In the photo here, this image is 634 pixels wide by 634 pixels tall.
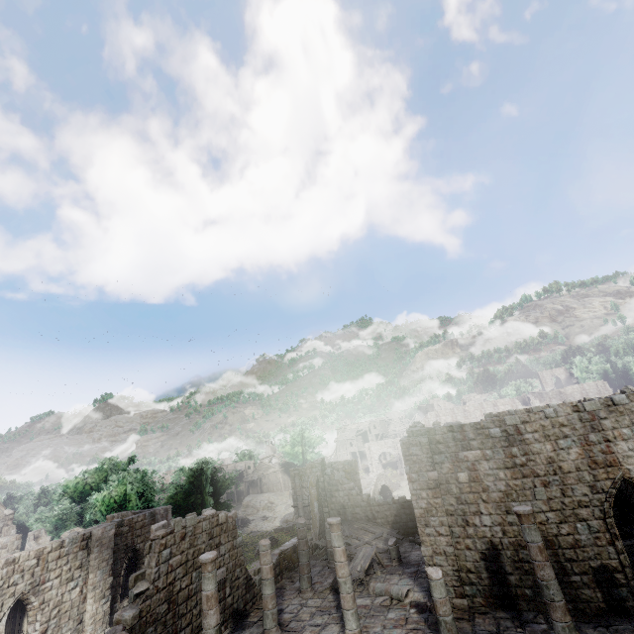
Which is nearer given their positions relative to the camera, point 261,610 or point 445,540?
point 445,540

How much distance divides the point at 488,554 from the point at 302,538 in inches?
348

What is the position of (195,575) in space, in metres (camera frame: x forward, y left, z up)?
(13.27, 5.08, -10.80)

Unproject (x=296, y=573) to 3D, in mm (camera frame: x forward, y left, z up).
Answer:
(18969, 1215, -15323)

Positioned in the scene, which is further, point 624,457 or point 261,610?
point 261,610

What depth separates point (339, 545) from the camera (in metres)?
12.6

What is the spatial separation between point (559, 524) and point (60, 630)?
2650 cm

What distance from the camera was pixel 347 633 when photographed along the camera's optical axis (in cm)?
1172

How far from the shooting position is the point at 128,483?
34.0 m

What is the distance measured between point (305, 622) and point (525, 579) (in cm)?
916

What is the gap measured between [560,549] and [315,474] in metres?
16.8

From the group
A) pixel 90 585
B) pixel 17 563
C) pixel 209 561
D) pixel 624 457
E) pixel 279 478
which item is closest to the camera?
pixel 209 561

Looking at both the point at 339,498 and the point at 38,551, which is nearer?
the point at 38,551

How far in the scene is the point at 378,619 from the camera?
12.9m

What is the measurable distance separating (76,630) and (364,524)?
60.8ft

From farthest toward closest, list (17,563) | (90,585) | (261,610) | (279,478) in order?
1. (279,478)
2. (90,585)
3. (17,563)
4. (261,610)

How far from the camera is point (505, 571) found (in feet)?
41.5

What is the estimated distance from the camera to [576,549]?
12047mm

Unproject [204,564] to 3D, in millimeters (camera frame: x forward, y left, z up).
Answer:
(10914, 3871, -8510)

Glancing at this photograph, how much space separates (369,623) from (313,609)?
314cm

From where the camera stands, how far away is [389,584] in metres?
14.7

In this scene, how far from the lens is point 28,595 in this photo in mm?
17125

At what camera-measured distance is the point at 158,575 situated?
11852 millimetres
